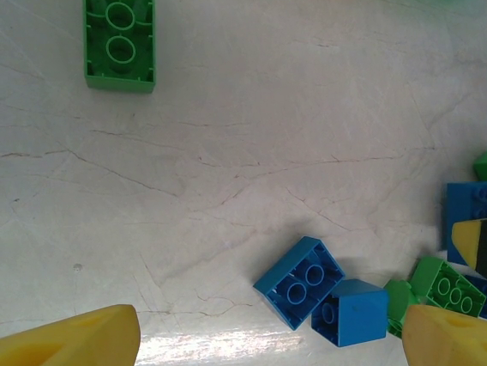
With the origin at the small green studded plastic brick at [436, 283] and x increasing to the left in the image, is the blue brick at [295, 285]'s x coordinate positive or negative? positive
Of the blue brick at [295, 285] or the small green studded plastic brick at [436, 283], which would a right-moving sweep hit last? the small green studded plastic brick
